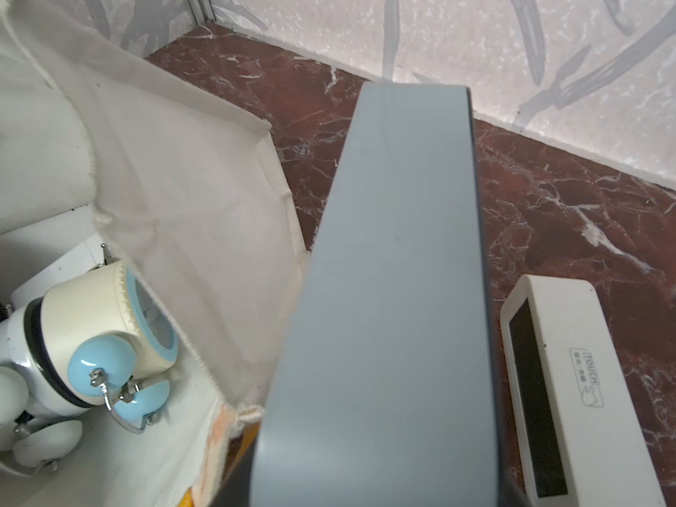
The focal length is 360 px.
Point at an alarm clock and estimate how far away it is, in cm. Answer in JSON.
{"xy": [589, 470], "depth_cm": 18.9}
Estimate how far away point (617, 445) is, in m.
0.20
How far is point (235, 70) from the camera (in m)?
0.54
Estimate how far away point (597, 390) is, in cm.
21.2
